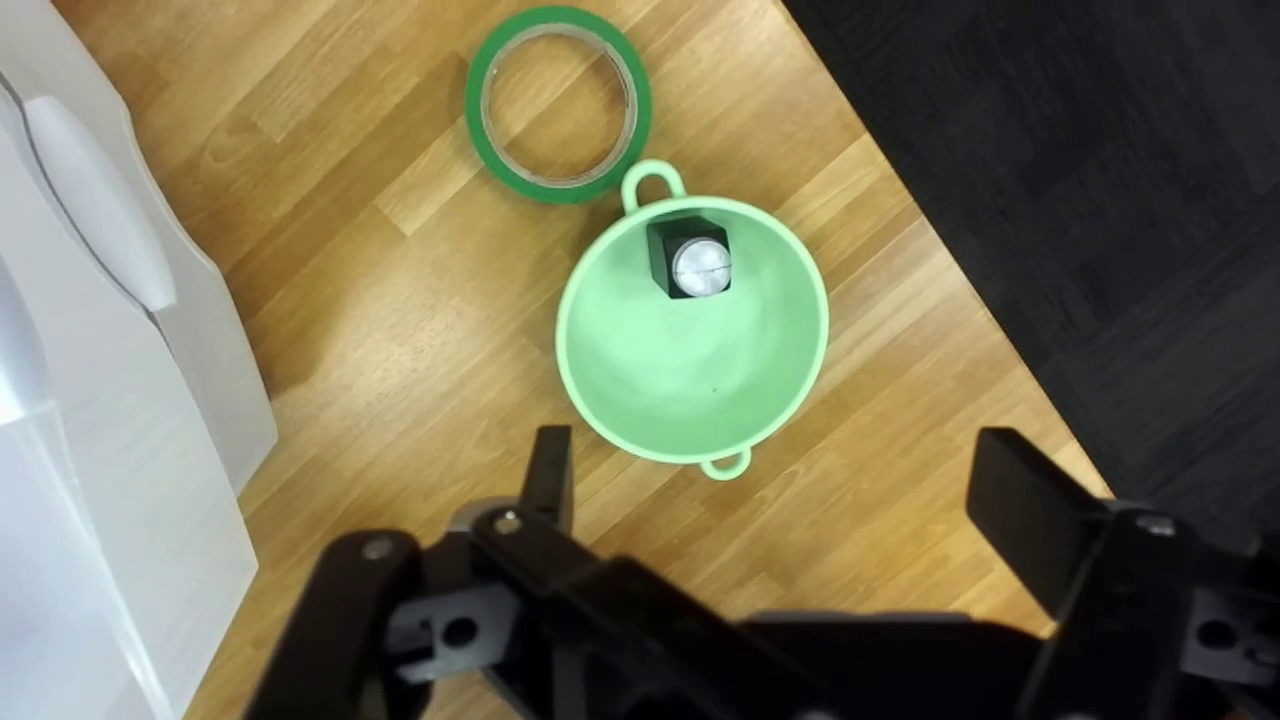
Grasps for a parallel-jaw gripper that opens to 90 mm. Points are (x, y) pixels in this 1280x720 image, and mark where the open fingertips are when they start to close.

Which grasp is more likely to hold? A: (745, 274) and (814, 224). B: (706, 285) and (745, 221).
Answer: A

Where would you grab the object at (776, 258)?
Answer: [[692, 309], [759, 196]]

